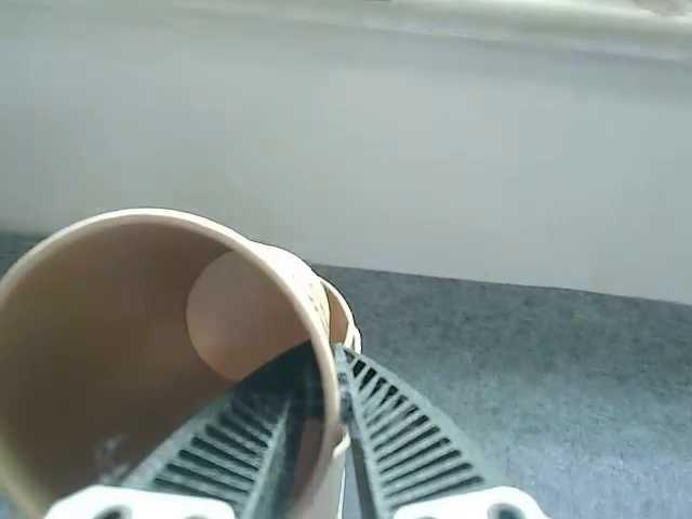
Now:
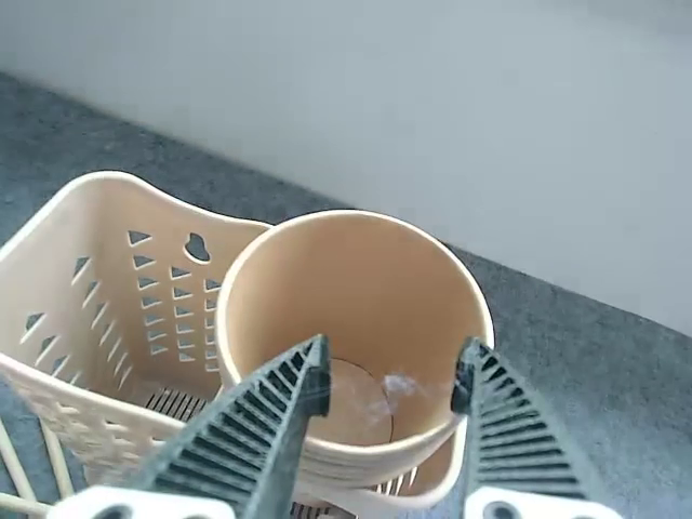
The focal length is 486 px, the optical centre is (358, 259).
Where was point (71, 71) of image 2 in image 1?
[36, 214]
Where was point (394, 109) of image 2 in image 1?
[303, 179]
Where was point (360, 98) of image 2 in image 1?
[275, 177]
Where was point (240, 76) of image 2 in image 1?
[175, 184]
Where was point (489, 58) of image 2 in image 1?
[360, 126]
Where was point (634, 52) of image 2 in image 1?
[463, 95]
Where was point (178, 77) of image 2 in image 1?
[126, 197]
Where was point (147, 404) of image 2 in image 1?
hidden
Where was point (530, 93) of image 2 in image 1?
[400, 142]
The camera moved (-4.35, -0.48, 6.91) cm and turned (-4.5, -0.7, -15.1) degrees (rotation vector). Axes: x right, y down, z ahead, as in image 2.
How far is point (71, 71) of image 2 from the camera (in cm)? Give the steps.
Match in image 1: (36, 214)
Lens distortion: small
Without the rotation = (36, 214) rotated by (4.5, 0.7, 15.1) degrees = (67, 93)
Shift in y = 93 - 71 = 22 px
Pixels from centre = 93 - 259 = -166 px
Depth = (focal length · move down - pixels from centre · move ahead) / shift = (486 · (-0.48) - (-166) · 6.91) / 22 = (-233.28 - (-1147.06)) / 22 = 913.78 / 22 = 41.5 cm
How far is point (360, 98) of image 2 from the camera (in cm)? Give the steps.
Match in image 1: (275, 177)
Lens distortion: small
Without the rotation = (275, 177) rotated by (4.5, 0.7, 15.1) degrees = (309, 119)
Shift in x = 309 - 360 = -51 px
Pixels from centre = 309 - 358 = -49 px
Depth = (focal length · move right - pixels from centre · move ahead) / shift = (486 · (-4.35) - (-49) · 6.91) / (-51) = (-2114.1 - (-338.59)) / (-51) = -1775.51 / (-51) = 34.8 cm
